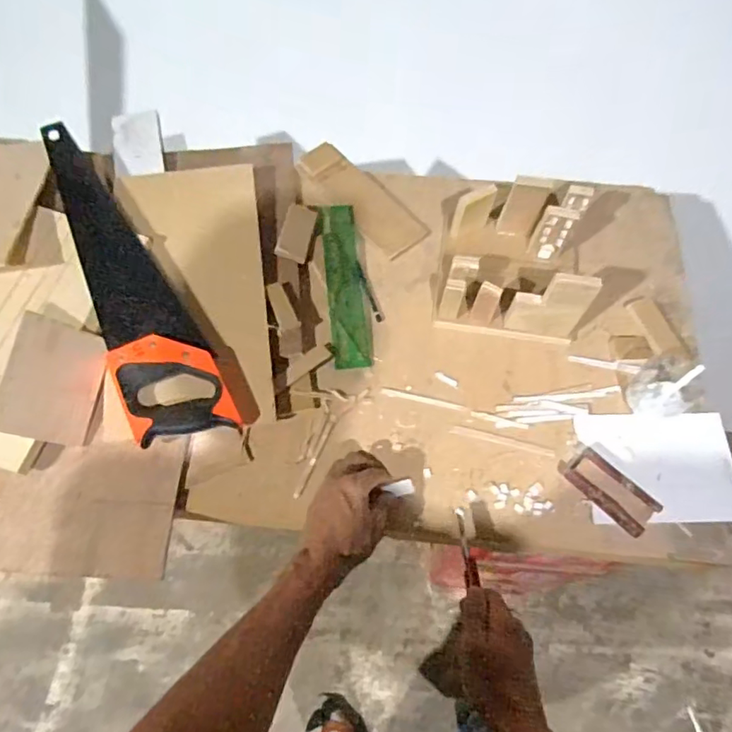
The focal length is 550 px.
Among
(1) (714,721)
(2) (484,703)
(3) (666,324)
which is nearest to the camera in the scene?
(2) (484,703)

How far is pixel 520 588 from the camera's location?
121.7 centimetres

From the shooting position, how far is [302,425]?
630mm

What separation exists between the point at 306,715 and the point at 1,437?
88.8cm

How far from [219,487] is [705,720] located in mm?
1129

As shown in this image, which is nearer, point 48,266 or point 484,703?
point 484,703

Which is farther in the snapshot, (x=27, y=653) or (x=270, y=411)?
(x=27, y=653)

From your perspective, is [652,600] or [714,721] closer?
[714,721]

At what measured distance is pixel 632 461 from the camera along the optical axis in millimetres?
628

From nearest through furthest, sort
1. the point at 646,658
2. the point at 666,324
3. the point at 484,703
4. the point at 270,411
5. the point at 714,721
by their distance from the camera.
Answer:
the point at 484,703
the point at 270,411
the point at 666,324
the point at 714,721
the point at 646,658

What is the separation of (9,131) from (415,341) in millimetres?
991

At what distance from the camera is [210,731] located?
1.147 ft

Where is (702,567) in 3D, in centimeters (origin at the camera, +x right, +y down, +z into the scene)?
(81.2, 48.7, 131.8)

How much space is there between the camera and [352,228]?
753 millimetres

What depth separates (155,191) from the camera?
717 mm

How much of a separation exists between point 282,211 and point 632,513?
57.1 cm

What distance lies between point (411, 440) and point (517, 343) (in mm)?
195

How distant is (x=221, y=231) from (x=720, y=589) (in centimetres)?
138.0

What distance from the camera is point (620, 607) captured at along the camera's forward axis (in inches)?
48.38

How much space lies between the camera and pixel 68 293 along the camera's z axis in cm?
63.1

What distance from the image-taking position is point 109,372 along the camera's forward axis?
600 mm

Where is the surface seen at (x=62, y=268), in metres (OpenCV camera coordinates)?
(-0.357, -0.115, 0.644)

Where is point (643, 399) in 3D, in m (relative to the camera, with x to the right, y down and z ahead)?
(0.329, 0.040, 0.647)
